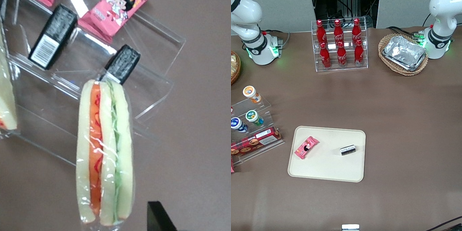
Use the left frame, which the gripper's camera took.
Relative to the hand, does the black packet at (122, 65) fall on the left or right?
Right
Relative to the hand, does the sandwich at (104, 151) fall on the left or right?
Right
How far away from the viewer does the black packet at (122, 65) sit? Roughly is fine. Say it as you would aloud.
Three hundred five millimetres
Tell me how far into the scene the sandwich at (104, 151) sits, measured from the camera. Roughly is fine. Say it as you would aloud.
Two hundred thirty-four millimetres
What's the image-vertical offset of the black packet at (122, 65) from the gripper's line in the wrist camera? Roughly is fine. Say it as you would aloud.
Up: ninety-three millimetres
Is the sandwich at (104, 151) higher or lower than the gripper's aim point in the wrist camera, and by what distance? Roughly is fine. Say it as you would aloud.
Up: eleven millimetres
